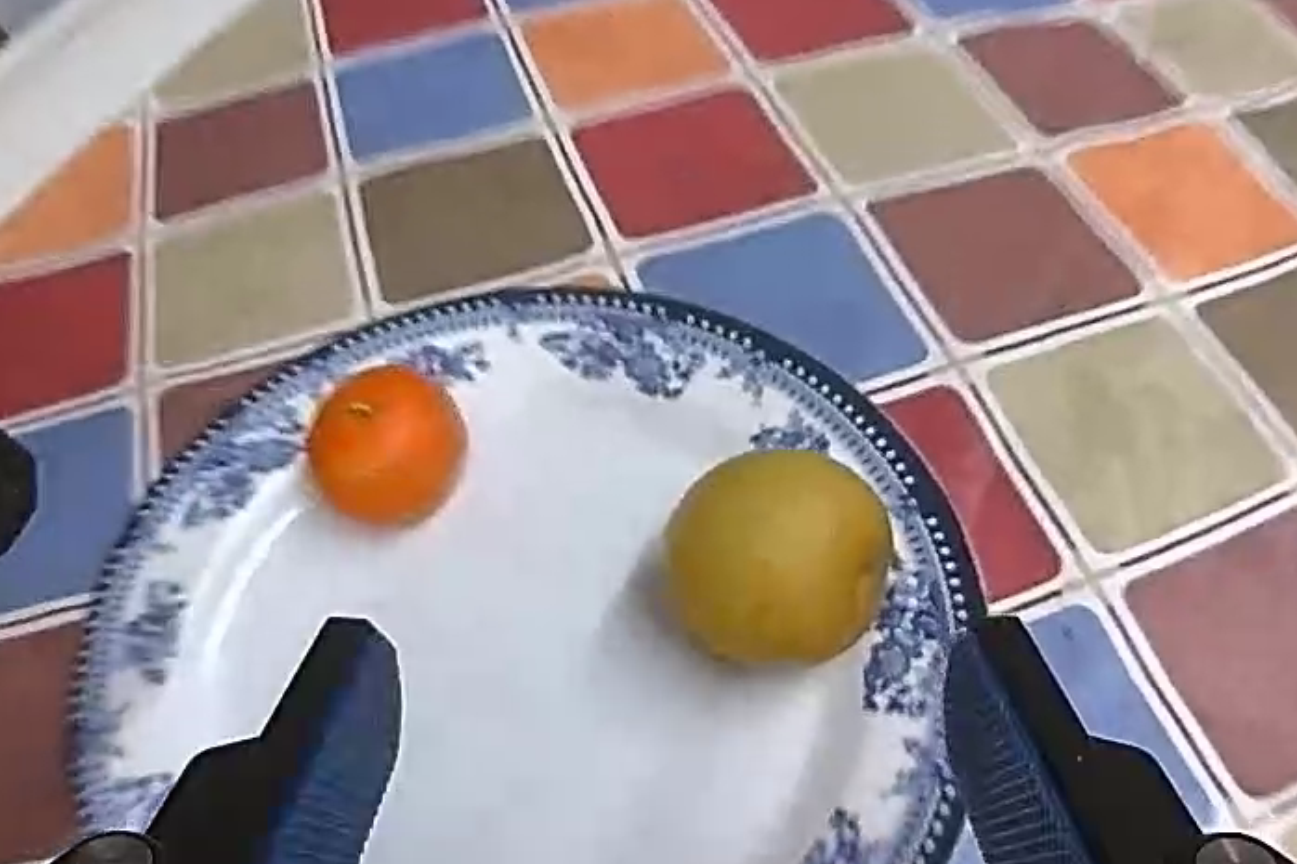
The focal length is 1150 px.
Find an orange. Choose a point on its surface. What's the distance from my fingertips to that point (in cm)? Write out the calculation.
Where the fingertips would meet: at (681, 649), depth ≈ 12.9 cm
Orange: at (379, 448), depth ≈ 26.7 cm
Ahead = object depth - fingertip depth = 26.7 - 12.9 = 13.8 cm
Right of the fingertips ≈ -7.1 cm
Down from the fingertips ≈ -0.9 cm
Straight-line distance = √(ahead² + right² + down²) = √(13.8² + (-7.1)² + (-0.9)²) = 15.5 cm
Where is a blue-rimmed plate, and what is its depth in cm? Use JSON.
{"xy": [628, 859], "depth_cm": 22.4}
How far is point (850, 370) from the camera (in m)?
0.31
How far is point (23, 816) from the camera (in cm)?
23.2
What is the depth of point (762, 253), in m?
0.35
